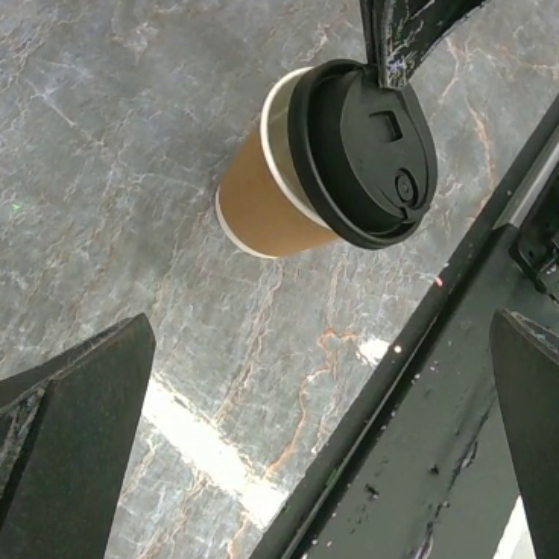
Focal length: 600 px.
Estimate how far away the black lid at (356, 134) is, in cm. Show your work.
Real size ≈ 8.5 cm
Opposite edges: (328, 64), (399, 240)
Size in the image = sqrt((399 - 328)^2 + (240 - 64)^2) = 190 px
Distance = focal length * real size / size in the image = 600 * 8.5 / 190 = 26.8 cm
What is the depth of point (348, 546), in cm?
33.2
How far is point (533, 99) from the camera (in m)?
0.566
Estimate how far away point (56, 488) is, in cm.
9.7
